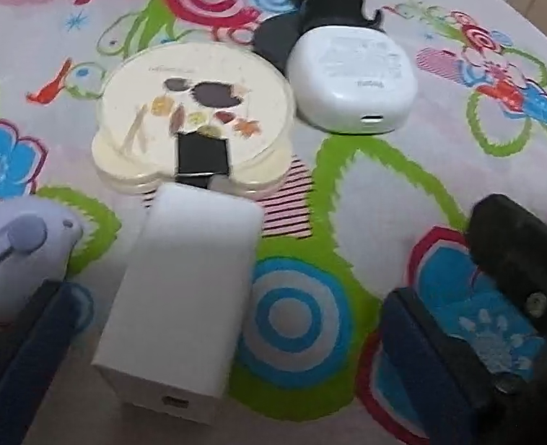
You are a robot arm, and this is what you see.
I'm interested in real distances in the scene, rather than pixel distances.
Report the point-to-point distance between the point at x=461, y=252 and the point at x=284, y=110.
82 millimetres.
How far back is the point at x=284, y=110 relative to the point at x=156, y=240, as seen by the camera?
68 millimetres.
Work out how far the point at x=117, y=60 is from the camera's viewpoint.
175 millimetres.
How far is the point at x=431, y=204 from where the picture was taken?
155 millimetres.
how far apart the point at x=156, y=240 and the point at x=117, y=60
120 millimetres.
